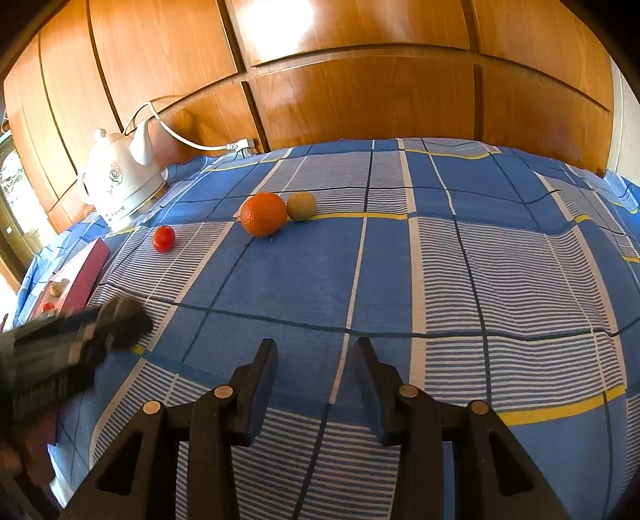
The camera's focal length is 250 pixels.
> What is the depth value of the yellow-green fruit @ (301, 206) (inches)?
8.0 inches
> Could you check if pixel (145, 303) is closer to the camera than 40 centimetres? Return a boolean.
true
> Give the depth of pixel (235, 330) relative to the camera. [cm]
14.5 centimetres
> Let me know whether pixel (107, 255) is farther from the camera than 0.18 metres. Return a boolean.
true
